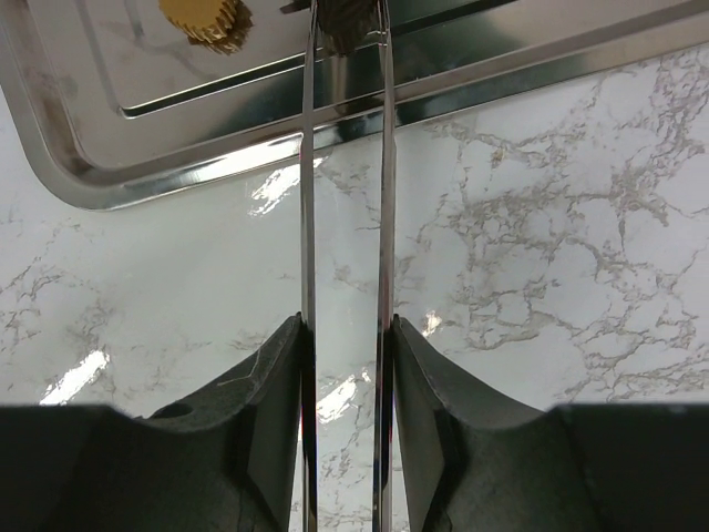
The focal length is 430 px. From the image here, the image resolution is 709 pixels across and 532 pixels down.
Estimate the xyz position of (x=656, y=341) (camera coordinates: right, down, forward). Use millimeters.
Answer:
(146, 36, 206)

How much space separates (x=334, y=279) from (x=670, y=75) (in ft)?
0.576

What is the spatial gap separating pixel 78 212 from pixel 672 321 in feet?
0.969

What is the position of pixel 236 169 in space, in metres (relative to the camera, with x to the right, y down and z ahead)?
(-0.054, -0.045, 0.200)

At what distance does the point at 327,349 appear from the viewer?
0.218 m

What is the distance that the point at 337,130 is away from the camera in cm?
19.6

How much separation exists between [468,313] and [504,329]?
0.020 metres

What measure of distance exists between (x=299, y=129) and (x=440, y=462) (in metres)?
0.167

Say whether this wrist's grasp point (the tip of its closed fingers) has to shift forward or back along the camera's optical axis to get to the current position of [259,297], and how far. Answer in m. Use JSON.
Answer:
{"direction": "forward", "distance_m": 0.067}

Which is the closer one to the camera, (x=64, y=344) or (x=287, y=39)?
(x=287, y=39)

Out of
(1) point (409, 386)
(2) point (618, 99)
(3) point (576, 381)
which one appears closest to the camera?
(1) point (409, 386)

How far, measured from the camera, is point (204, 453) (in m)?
0.048

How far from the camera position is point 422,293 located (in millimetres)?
210

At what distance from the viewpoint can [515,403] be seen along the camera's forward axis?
77 mm

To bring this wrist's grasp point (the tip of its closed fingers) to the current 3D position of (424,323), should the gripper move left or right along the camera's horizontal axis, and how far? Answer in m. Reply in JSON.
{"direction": "right", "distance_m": 0.037}

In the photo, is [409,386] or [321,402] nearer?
[409,386]

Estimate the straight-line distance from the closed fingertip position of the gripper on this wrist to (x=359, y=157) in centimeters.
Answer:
9.0

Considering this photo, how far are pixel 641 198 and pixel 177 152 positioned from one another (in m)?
0.218

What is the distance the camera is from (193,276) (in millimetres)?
217

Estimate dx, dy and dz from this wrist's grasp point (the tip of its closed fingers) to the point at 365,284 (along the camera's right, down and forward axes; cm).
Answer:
(0.8, -1.2, 6.2)

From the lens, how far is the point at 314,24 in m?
0.194

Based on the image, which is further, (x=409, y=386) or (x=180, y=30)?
(x=180, y=30)

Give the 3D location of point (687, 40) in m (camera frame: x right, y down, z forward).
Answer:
(0.140, -0.094, 0.179)

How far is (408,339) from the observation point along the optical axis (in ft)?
0.391

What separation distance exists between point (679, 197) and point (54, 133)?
293 mm

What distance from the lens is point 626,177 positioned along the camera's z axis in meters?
0.196

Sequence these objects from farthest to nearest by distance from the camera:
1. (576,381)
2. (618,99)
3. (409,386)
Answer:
(576,381), (618,99), (409,386)
